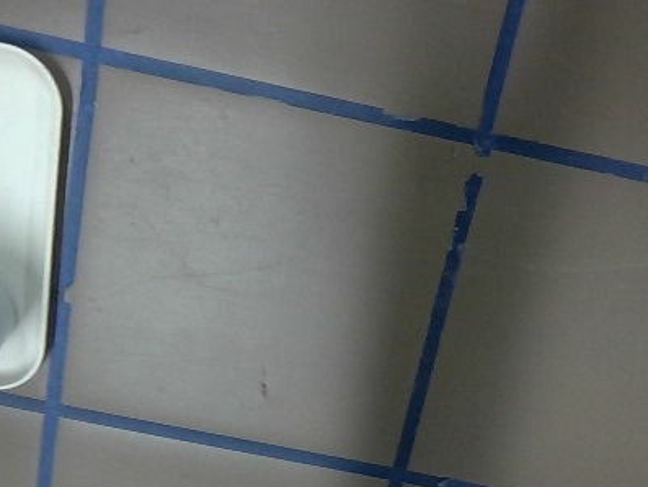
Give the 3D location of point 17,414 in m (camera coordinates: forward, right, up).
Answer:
(0.519, -0.210, -0.117)

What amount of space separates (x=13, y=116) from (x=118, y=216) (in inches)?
3.36

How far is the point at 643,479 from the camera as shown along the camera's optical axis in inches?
20.76

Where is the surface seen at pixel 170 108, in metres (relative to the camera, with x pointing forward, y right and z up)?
(0.462, -0.093, 0.082)

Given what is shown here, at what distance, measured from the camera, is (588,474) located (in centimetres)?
52.7

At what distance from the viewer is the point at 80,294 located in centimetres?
49.5

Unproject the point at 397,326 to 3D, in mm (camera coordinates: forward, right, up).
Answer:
(498, 48, -54)

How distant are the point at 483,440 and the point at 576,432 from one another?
0.064 meters

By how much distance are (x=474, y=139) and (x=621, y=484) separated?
268mm

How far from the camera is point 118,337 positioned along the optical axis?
0.503m

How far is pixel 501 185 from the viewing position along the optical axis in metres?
0.472

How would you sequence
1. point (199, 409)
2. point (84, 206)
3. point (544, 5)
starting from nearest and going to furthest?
1. point (544, 5)
2. point (84, 206)
3. point (199, 409)

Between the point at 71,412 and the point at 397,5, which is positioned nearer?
the point at 397,5

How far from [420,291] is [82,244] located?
0.220 m

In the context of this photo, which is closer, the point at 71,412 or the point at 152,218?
the point at 152,218

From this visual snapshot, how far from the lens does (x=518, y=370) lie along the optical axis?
0.506 metres

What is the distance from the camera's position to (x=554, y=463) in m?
0.525

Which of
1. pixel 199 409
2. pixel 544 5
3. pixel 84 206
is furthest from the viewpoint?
pixel 199 409

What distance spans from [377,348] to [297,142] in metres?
0.146

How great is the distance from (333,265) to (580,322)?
0.547 ft

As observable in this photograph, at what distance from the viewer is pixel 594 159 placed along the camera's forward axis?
0.467 metres

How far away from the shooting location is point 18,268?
1.599 ft
